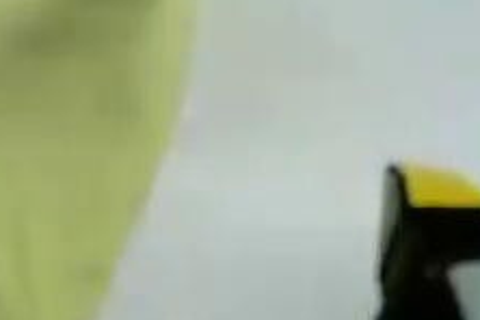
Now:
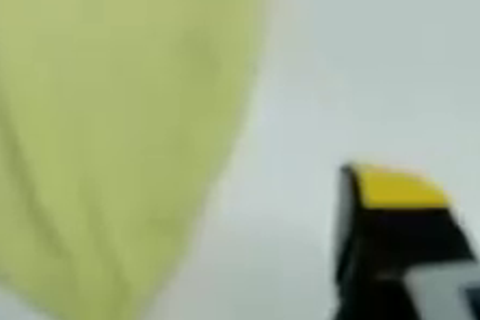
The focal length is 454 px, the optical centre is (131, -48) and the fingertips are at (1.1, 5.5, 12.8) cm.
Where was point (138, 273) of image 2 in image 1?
[62, 313]
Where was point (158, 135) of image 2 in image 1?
[81, 178]
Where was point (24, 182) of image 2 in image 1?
out of view
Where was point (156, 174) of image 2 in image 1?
[78, 217]
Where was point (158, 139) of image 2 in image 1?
[81, 182]
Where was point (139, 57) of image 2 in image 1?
[65, 101]
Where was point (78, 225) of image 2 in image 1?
[10, 269]
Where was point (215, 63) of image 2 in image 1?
[138, 100]
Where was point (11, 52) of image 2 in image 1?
out of view
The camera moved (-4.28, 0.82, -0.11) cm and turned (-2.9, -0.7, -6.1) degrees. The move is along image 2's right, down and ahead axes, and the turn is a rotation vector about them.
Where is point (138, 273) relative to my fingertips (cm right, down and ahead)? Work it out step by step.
In image 1: (62, 313)
Lens distortion: too large to triangulate
Estimated depth ≈ 13.7 cm
Right of the camera ≈ 0.3 cm
Down from the camera ≈ 11.8 cm
From the fingertips = (right, down, depth) - fingertips = (0.3, 11.8, 13.7) - (1.1, 5.5, 12.8) = (-0.8, 6.3, 0.9) cm
Between the fingers? no
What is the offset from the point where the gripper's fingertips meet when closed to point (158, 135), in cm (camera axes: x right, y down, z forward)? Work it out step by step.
In image 1: (81, 178)
Lens distortion: too large to triangulate
Estimated depth ≈ 18.8 cm
Right of the camera ≈ 1.2 cm
Down from the camera ≈ 8.0 cm
From the fingertips = (right, down, depth) - fingertips = (1.2, 8.0, 18.8) - (1.1, 5.5, 12.8) = (0.1, 2.5, 6.0) cm
Between the fingers? no
